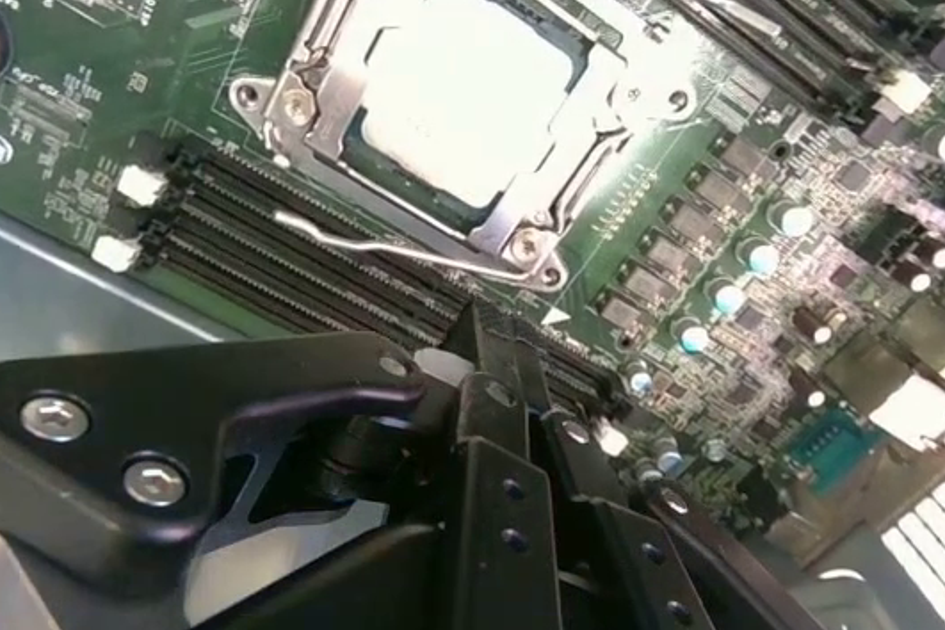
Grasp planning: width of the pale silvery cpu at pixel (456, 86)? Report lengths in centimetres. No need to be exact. About 5 centimetres.
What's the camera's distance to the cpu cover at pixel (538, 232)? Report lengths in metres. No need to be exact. Roughly 0.19 metres.
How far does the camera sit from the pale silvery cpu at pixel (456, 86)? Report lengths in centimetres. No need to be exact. 17 centimetres or so.
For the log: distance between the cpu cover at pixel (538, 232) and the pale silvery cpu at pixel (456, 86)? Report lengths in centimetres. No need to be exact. Close to 4 centimetres.
